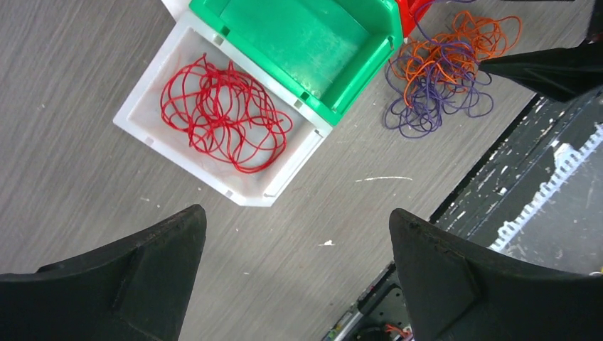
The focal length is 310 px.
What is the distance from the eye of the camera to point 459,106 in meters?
0.40

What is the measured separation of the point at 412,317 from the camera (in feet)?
0.39

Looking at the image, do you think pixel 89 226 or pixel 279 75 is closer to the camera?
pixel 279 75

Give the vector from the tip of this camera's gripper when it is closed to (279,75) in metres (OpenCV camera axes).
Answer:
(-0.018, -0.105, 0.129)

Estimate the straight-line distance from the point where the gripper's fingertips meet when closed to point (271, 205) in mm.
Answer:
257

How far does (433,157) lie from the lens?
413mm

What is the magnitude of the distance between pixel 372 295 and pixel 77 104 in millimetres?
464

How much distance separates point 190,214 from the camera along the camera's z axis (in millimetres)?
127

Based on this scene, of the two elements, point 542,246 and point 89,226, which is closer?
point 89,226

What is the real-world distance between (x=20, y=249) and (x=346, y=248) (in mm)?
415

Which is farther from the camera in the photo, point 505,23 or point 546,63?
point 505,23

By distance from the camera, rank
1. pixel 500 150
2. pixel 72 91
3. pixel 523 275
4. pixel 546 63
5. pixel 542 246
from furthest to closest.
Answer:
pixel 542 246 > pixel 500 150 > pixel 72 91 > pixel 546 63 > pixel 523 275

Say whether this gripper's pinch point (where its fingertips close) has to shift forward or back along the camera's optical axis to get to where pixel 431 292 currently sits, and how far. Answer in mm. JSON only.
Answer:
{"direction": "back", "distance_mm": 51}

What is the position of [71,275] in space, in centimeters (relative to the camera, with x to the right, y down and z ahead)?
(-4.8, 2.1, 6.3)

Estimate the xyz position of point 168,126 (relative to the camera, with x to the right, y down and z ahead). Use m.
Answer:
(-0.134, -0.047, 0.308)

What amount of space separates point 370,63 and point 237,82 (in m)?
0.15

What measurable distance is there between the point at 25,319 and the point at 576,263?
26.94 inches

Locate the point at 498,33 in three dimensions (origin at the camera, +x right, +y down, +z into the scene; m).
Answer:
(0.241, -0.170, 0.372)

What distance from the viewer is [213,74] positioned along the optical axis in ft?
1.10

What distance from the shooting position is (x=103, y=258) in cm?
8.0

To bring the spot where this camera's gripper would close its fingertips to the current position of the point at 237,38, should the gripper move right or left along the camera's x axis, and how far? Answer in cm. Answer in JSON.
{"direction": "left", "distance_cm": 5.3}

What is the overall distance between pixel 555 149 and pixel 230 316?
1.720 ft

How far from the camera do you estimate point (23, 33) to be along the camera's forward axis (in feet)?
1.01

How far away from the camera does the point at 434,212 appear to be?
44.3 centimetres

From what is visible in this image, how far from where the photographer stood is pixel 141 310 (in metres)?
0.09

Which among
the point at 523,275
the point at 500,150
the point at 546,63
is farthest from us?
the point at 500,150

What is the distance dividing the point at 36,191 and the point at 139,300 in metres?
0.38
